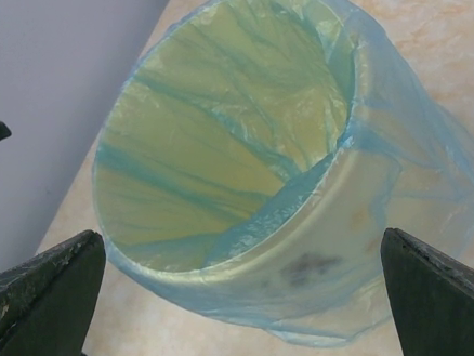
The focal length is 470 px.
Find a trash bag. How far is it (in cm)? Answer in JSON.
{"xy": [281, 144], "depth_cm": 48.2}
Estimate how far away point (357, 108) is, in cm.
27.2
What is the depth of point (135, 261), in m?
0.323
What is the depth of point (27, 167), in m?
0.838
